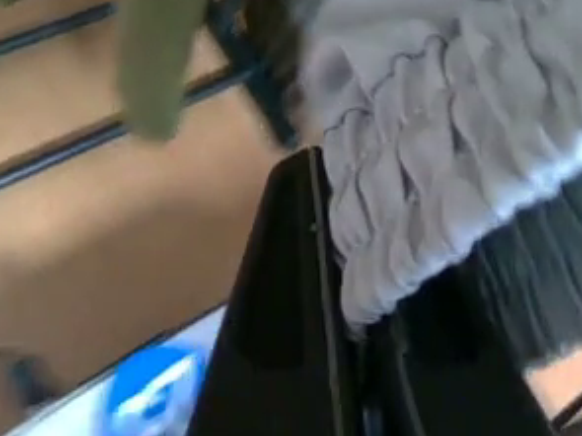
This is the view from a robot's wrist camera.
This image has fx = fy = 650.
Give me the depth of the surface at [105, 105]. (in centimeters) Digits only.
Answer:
83.1
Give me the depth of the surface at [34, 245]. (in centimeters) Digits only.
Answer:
75.7
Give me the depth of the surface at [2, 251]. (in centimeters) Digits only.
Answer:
74.4
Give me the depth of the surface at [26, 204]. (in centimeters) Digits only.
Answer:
76.7
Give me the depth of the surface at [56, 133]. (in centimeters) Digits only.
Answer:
80.0
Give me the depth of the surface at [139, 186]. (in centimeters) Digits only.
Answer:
82.1
